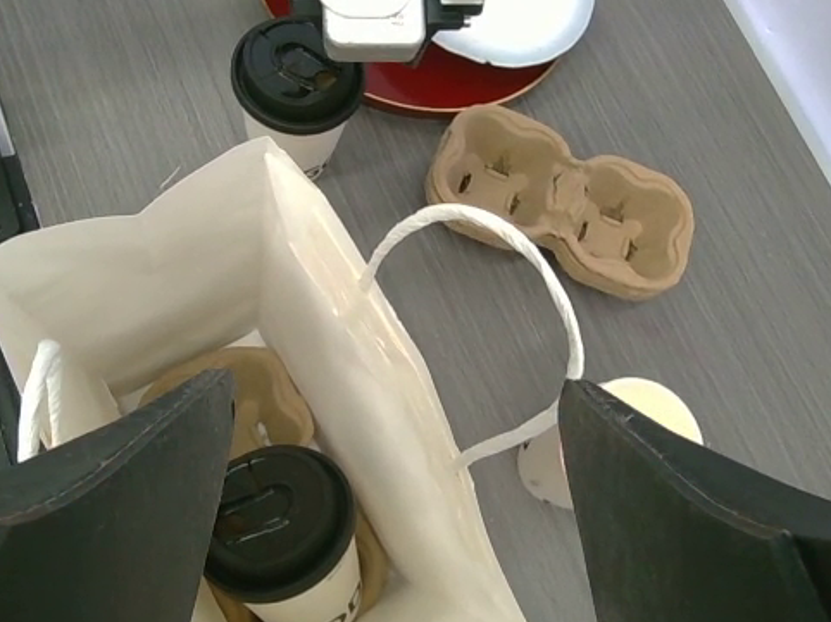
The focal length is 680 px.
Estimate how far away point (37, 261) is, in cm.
23.6
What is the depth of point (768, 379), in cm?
59.2
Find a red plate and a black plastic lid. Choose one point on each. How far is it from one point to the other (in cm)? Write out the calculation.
Red plate: pixel (447, 81), depth ≈ 59.2 cm
Black plastic lid: pixel (293, 90), depth ≈ 43.4 cm
Gap in the image plane ≈ 12.4 cm
Depth gap = 59.2 - 43.4 = 15.8 cm
Total distance = sqrt(gap in the image plane^2 + depth gap^2) = sqrt(12.4^2 + 15.8^2) = 20.1 cm
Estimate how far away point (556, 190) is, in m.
0.525
